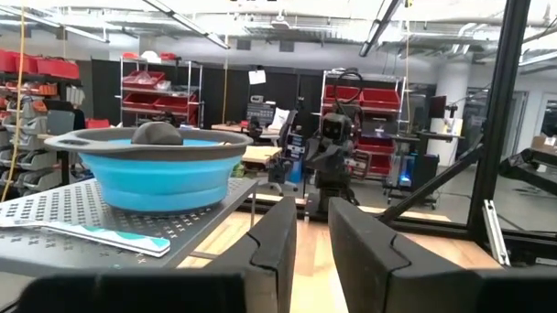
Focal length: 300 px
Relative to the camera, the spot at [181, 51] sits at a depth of 5.14 meters.
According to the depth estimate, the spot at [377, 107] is 4.40 meters from the camera.
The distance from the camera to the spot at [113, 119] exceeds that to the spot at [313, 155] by 4.51 meters.
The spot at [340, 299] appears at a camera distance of 0.44 meters.
